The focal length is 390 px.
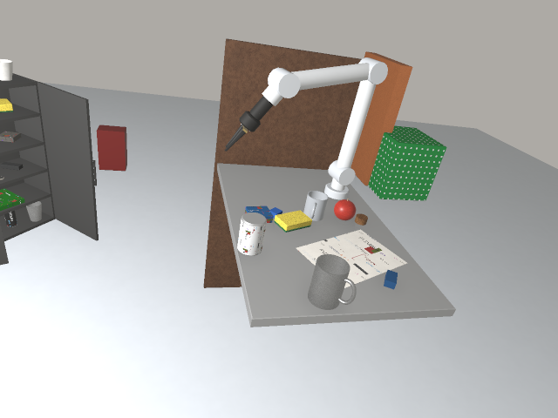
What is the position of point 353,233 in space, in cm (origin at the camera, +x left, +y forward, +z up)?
(-25.8, 133.5, -8.6)

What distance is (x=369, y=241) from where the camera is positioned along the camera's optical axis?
1306 millimetres

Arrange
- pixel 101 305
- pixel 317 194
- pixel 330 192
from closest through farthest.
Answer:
1. pixel 317 194
2. pixel 330 192
3. pixel 101 305

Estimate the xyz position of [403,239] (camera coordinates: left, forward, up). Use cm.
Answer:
(-90.1, 279.4, -22.4)

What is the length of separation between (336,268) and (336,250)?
0.721 ft

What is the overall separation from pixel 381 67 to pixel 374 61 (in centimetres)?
3.2

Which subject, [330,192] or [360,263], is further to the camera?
[330,192]

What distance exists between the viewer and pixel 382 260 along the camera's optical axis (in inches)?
47.89

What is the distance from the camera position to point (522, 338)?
6.806 feet

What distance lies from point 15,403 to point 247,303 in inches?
40.21

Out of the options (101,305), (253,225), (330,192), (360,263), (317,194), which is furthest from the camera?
(101,305)

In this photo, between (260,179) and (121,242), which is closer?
(260,179)

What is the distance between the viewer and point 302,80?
47.26 inches

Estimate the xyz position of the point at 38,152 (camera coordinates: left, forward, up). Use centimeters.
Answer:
(133.1, 213.4, 31.2)

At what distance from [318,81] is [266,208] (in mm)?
453

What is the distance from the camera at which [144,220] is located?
2464 millimetres

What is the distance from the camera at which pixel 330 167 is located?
154.3cm

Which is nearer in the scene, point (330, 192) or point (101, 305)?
point (330, 192)

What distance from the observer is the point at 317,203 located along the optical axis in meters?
1.33

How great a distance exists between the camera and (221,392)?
1.51m

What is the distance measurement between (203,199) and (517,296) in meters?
2.18

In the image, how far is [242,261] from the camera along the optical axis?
3.595 feet

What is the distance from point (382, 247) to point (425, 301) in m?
0.26
